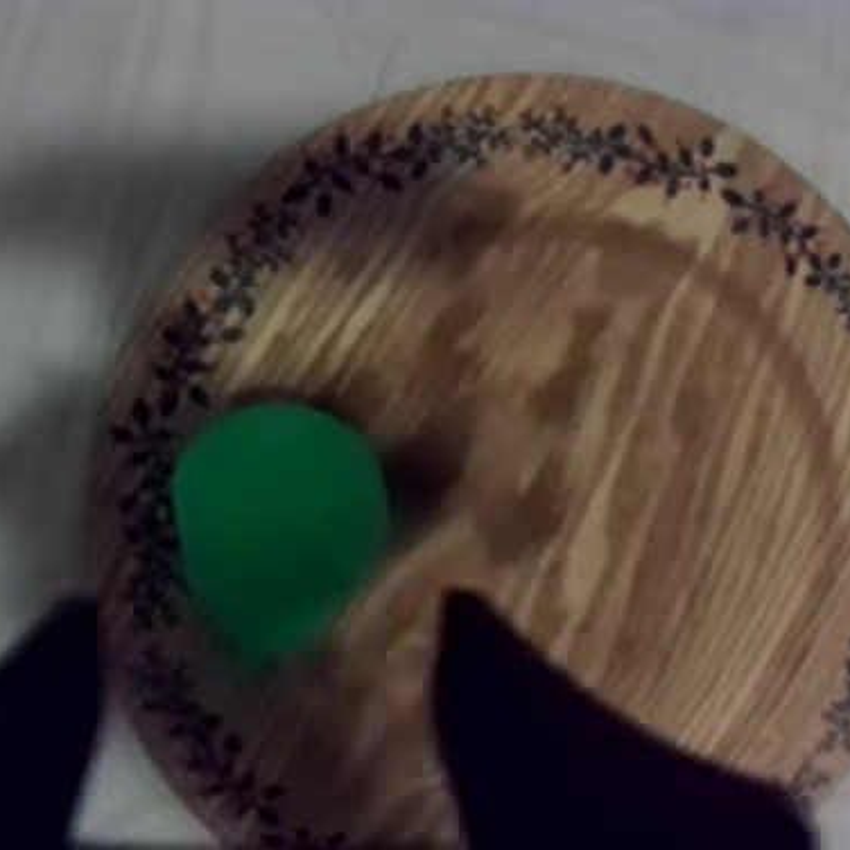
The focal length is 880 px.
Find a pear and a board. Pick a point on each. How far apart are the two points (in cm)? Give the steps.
Pear: at (279, 525), depth ≈ 23.3 cm
Board: at (647, 430), depth ≈ 27.7 cm
Difference in the image plane ≈ 12.3 cm
Depth difference = 27.7 - 23.3 = 4.4 cm
Straight-line distance = √(difference in the image plane² + depth difference²) = √(12.3² + 4.4²) = 13.1 cm
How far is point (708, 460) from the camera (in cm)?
27.6
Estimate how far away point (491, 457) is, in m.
0.28
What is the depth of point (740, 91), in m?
0.27
